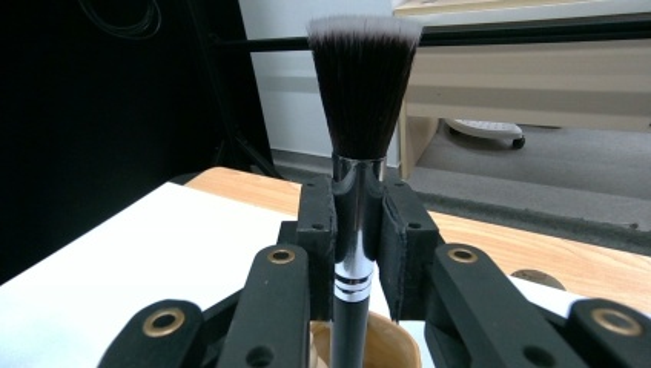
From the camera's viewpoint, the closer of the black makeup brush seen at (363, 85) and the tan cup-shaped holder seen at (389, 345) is the black makeup brush.
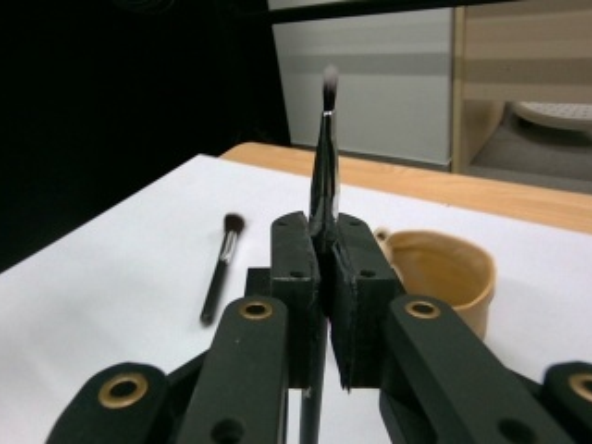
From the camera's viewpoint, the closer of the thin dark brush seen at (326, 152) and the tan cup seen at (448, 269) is the thin dark brush.
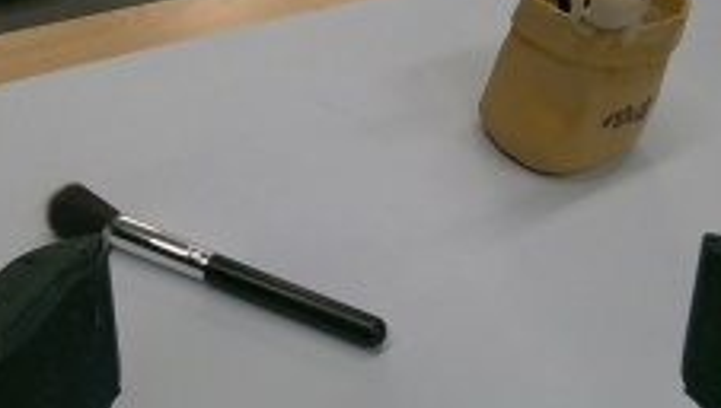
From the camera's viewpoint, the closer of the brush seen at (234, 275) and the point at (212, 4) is the brush seen at (234, 275).
